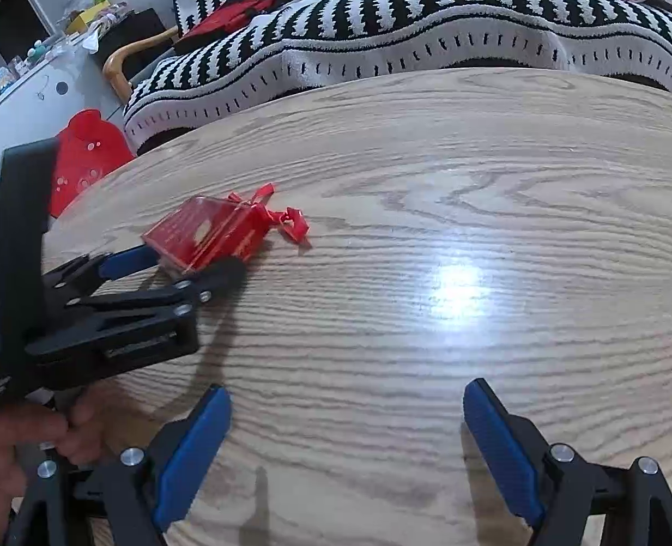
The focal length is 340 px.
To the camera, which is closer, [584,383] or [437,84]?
[584,383]

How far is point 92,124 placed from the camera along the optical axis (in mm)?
744

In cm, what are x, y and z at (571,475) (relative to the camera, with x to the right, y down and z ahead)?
(5.7, 4.8, 5.4)

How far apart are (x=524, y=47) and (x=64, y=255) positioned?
0.89 m

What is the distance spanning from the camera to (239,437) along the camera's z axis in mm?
144

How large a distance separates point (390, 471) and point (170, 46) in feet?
4.86

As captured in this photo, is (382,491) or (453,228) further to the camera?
(453,228)

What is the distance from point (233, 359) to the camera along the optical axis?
0.17 meters

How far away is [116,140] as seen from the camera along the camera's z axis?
81.2cm

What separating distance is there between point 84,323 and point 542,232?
0.23 metres

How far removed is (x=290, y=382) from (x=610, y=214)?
0.20 meters

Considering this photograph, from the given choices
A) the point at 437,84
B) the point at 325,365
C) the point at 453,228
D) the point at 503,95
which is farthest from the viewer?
the point at 437,84

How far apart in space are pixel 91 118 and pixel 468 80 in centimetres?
102.9

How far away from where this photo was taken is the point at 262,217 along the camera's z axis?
0.670ft

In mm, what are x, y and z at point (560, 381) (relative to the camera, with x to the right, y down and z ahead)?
(94, 44, 112)

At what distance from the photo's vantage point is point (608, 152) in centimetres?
17.0

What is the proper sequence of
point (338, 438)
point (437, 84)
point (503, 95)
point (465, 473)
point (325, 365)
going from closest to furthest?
point (465, 473), point (338, 438), point (325, 365), point (503, 95), point (437, 84)

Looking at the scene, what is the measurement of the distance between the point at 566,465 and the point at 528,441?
1.4 centimetres

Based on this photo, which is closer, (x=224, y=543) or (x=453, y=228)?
(x=224, y=543)

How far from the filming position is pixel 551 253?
5.77 inches

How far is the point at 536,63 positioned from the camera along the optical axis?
495mm

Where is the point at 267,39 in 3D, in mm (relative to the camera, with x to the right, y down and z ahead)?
(-161, -538, 618)

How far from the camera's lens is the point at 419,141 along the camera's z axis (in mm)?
228
